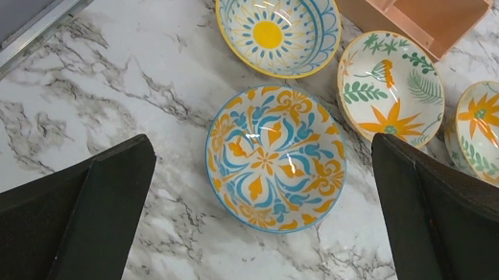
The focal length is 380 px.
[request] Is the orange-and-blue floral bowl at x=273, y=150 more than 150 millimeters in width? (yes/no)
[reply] no
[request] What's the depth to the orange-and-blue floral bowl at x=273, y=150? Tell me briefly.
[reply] From the viewpoint of this photo, the orange-and-blue floral bowl at x=273, y=150 is 355 millimeters away.
